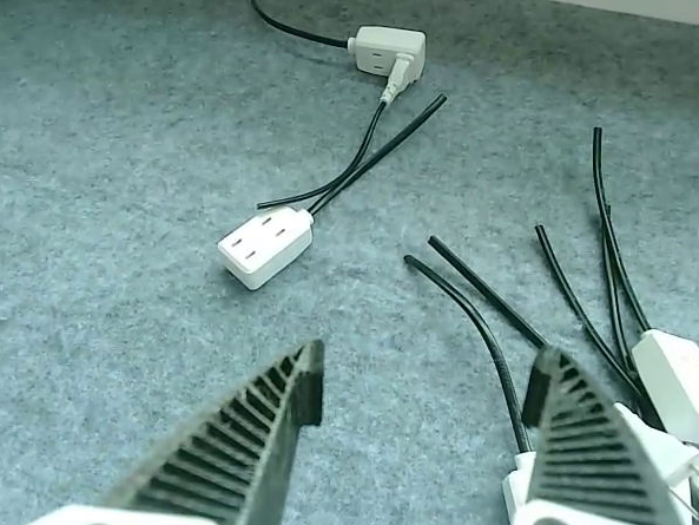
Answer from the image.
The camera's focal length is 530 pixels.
**Give the depth of the white connector @ (683, 387) relative to the camera.
1. 14.1 cm 2. 22.7 cm**
2

**Estimate the camera's range to the spot at (155, 96).
1. 40.3 cm 2. 67.7 cm**
1

**Estimate the camera's range to the spot at (295, 184).
1. 55.5 cm 2. 34.6 cm**
2

**Distance, the white connector @ (683, 387) to the spot at (295, 184)?
1. 13.0 cm 2. 23.9 cm**
2

**I want to know how far the spot at (461, 428) is from the spot at (574, 328).
1. 4.7 cm 2. 8.2 cm 3. 14.5 cm**
2

**The spot at (160, 34) — depth?
1. 84.1 cm 2. 44.4 cm**
2

**Can you tell how far the spot at (309, 452) is from the camera?
1. 82.1 cm 2. 45.9 cm 3. 25.7 cm**
3

**Along the viewing direction, how far away is the spot at (461, 428)?
1. 25.7 cm 2. 66.7 cm 3. 41.4 cm 4. 107.5 cm**
1

